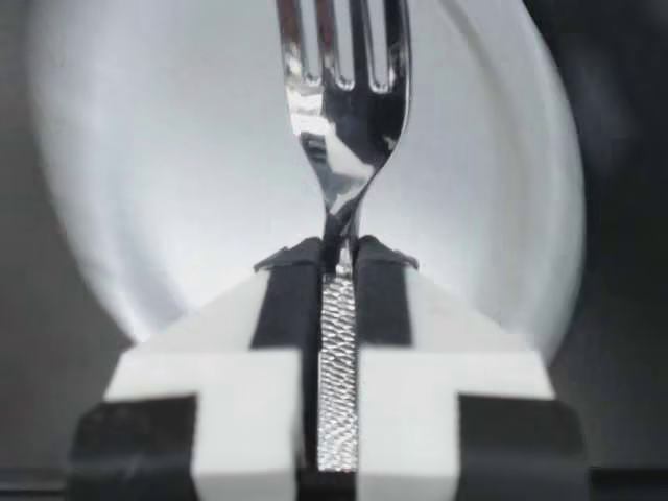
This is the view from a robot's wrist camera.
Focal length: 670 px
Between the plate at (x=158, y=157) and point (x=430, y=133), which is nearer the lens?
point (x=430, y=133)
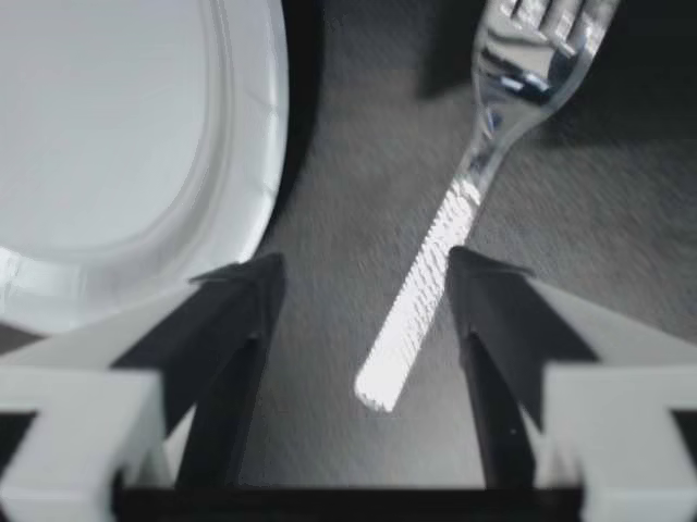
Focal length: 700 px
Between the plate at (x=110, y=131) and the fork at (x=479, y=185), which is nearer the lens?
the fork
